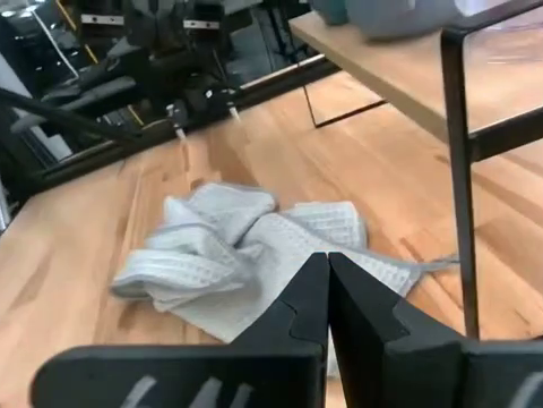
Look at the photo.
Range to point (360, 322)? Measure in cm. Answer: 6.9 cm
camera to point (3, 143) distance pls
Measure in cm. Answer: 68.0 cm
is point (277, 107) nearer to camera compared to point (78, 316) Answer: no
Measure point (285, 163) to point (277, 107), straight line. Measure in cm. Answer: 22.6 cm
